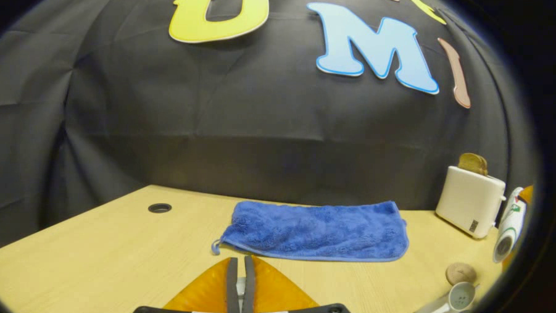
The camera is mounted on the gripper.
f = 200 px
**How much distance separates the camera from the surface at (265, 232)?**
30.3cm

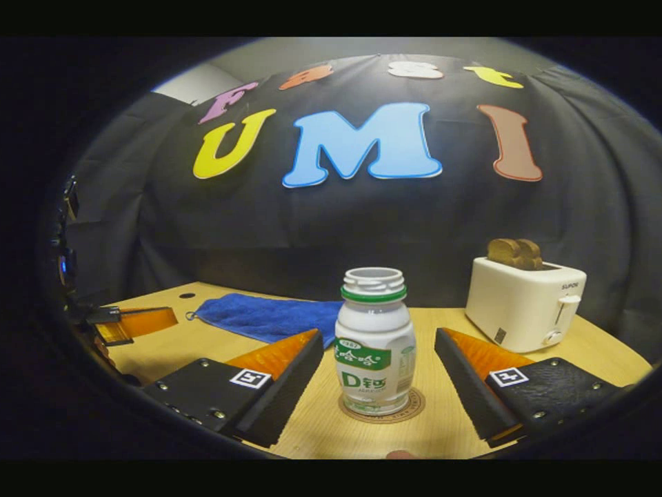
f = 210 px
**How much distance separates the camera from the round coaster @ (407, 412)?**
13.0cm

